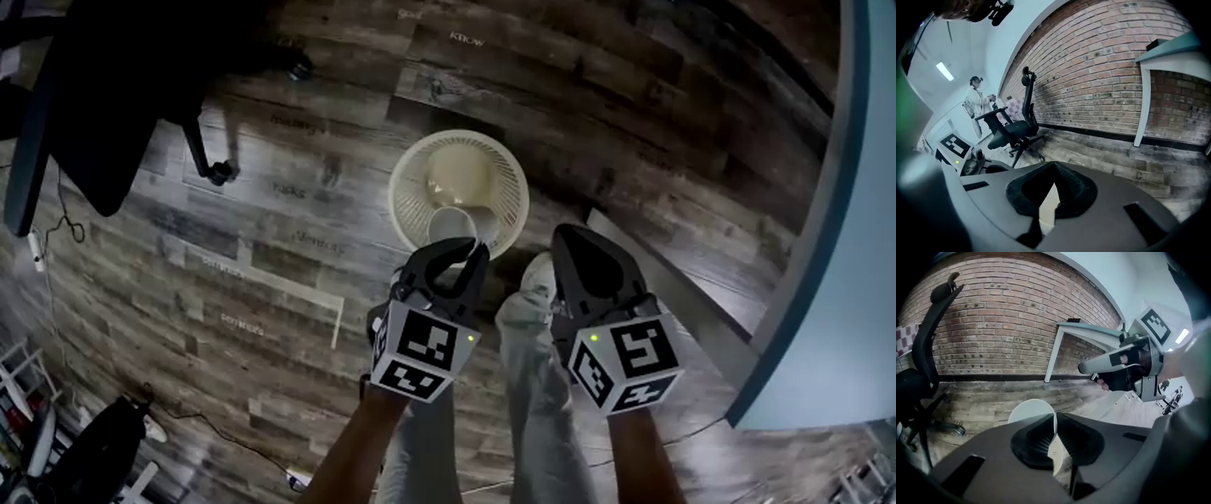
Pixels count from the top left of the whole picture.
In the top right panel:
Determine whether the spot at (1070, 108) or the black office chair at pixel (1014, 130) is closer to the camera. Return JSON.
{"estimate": "black office chair at pixel (1014, 130)"}
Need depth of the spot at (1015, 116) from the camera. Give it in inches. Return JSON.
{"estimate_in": 52.0}
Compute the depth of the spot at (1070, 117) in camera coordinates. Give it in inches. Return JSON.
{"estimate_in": 38.3}
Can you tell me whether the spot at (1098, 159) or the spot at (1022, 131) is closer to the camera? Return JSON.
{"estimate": "spot at (1098, 159)"}
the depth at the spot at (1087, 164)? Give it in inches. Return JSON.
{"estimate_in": 23.9}
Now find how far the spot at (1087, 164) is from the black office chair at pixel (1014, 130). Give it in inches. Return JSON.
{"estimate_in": 32.2}
